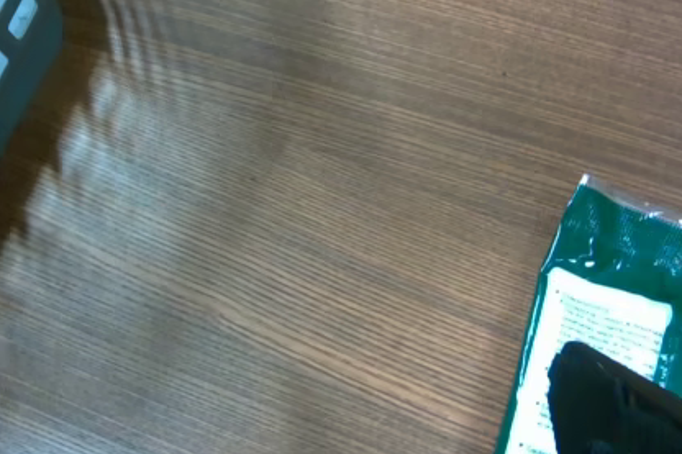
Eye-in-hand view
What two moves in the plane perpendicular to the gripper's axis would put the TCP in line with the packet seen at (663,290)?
17.3 centimeters right / 7.1 centimeters down
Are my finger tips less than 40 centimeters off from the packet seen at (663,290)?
yes
